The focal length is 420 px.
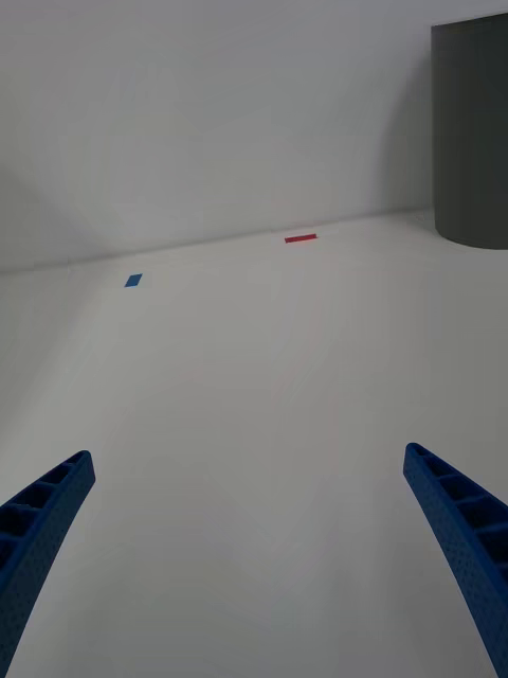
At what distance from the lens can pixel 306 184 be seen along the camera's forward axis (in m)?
0.602

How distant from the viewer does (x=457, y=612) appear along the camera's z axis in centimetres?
19.2

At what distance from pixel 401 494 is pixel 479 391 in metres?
0.111

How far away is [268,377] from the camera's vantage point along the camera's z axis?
36.0cm

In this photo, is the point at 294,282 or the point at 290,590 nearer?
the point at 290,590

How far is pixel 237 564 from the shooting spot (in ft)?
0.753

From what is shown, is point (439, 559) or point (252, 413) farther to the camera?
point (252, 413)

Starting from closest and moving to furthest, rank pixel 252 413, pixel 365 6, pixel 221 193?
pixel 252 413, pixel 365 6, pixel 221 193

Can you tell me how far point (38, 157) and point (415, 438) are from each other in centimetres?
60.0

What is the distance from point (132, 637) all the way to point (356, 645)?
110 mm

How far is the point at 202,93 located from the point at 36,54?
8.06 inches

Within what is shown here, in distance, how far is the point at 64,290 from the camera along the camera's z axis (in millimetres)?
598

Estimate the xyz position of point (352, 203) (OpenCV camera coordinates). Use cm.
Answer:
(15.0, -20.5, 62.0)

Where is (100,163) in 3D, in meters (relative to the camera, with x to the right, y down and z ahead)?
(-0.215, -0.250, 0.582)

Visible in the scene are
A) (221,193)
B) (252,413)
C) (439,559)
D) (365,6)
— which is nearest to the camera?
(439,559)

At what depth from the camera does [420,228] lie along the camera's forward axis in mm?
570

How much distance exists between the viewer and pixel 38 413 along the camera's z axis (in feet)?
1.216

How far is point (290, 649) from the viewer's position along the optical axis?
0.630 ft

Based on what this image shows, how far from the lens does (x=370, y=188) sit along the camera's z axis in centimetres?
60.5

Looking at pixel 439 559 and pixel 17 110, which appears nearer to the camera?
pixel 439 559

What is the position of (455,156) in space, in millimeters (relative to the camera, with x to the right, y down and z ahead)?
(228, -207, 463)

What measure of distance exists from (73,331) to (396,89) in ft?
1.663

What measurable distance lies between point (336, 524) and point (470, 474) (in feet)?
0.291
